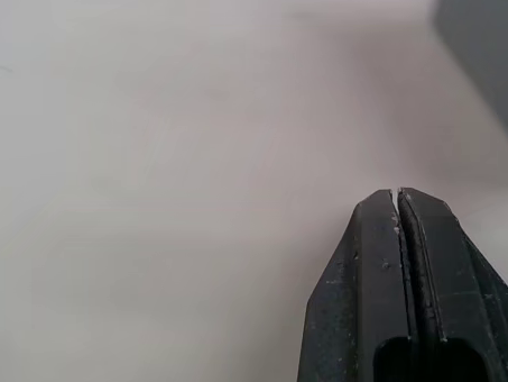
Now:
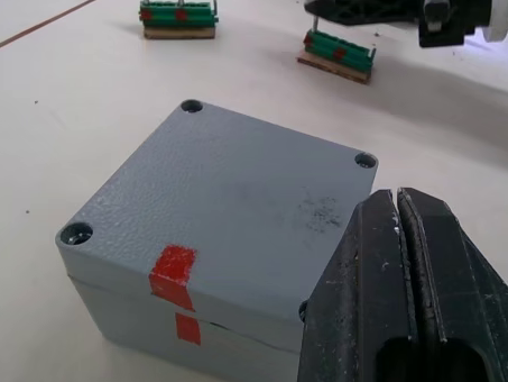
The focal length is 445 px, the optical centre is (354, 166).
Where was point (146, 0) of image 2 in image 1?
out of view
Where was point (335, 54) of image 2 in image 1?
out of view
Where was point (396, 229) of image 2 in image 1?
on the gripper
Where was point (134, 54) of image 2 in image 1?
out of view
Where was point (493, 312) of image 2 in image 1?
on the gripper
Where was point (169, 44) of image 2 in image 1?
out of view
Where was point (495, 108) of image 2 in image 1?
out of view
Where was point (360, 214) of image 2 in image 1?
on the gripper
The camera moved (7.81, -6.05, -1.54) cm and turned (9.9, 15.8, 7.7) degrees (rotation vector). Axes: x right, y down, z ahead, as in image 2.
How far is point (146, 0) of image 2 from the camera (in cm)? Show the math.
Match in image 1: out of view, so can't triangulate
Depth ≈ 27.6 cm
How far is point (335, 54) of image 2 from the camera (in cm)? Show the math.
Match in image 1: out of view, so can't triangulate
Depth ≈ 29.5 cm
